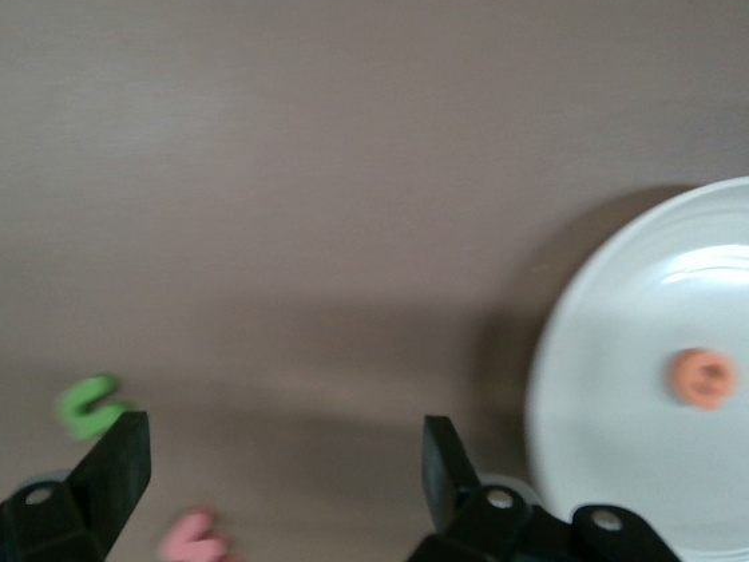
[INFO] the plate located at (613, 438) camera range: 23.4cm
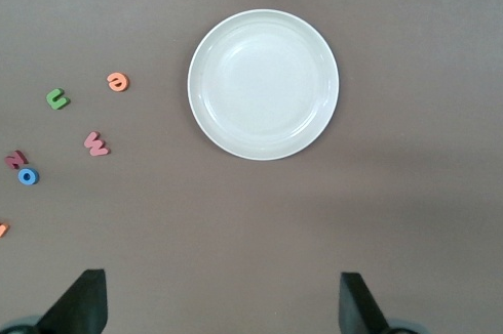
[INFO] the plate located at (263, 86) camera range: 54.2cm
